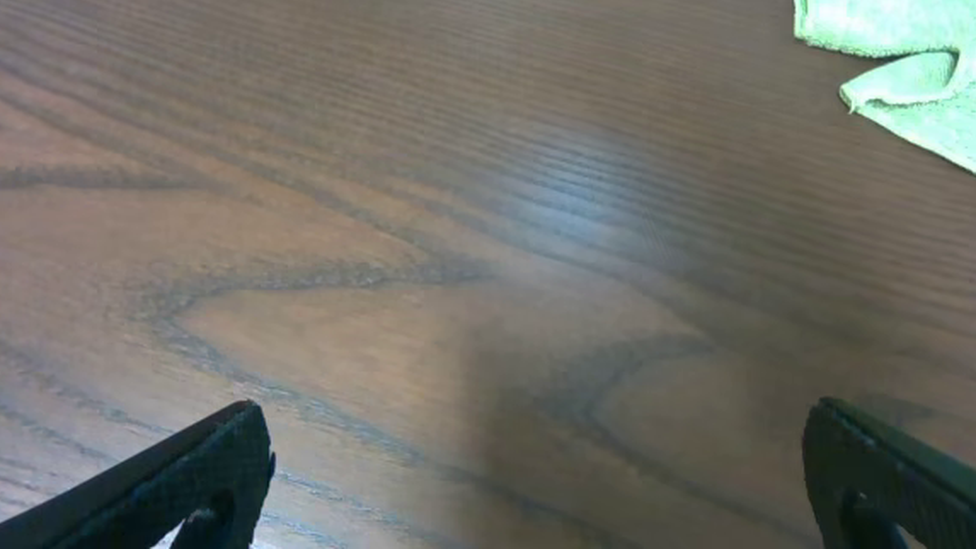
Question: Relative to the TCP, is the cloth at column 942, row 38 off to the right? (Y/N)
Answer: Y

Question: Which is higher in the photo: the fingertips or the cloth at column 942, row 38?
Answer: the cloth at column 942, row 38

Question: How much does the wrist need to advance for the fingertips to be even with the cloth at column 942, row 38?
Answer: 196mm

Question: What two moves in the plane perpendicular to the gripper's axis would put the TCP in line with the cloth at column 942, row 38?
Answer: right: 189mm and up: 51mm

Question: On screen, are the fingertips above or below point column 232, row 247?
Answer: below

